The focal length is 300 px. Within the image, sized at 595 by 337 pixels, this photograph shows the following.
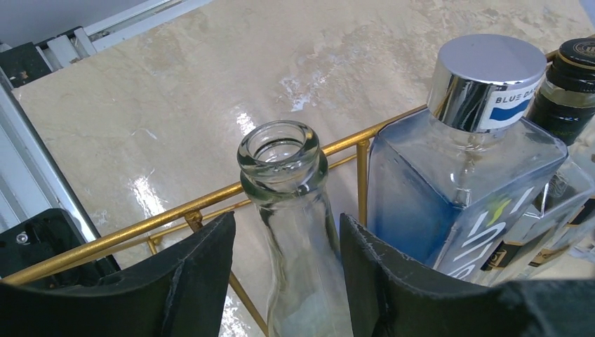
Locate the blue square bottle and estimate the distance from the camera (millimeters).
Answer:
[421, 197], 126 millimeters

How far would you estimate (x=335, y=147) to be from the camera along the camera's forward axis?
0.456 ft

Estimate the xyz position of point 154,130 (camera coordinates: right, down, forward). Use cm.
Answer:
(-15.9, -4.4, 32.4)

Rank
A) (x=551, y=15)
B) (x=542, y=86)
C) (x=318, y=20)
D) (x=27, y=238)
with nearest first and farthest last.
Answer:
(x=542, y=86)
(x=27, y=238)
(x=318, y=20)
(x=551, y=15)

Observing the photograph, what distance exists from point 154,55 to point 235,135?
12.6cm

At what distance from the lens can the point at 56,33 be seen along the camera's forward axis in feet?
1.095

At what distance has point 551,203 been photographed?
19.4cm

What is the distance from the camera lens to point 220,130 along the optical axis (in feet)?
1.103

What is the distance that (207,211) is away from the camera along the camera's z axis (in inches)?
12.87

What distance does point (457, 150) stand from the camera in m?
0.116

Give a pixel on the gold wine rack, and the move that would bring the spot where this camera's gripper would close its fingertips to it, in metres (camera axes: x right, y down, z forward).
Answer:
(161, 215), offset (-0.050, -0.006, -0.025)

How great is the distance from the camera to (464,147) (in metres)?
0.114

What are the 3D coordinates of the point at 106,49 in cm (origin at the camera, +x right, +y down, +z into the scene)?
(-21.2, -13.2, 32.3)

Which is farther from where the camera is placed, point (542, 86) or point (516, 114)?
point (542, 86)

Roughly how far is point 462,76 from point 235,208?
0.894 feet

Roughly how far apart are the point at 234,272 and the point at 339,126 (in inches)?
8.02

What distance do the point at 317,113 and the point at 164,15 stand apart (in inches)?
8.29

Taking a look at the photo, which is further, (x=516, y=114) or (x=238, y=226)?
(x=238, y=226)

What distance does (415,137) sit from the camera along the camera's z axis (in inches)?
4.99
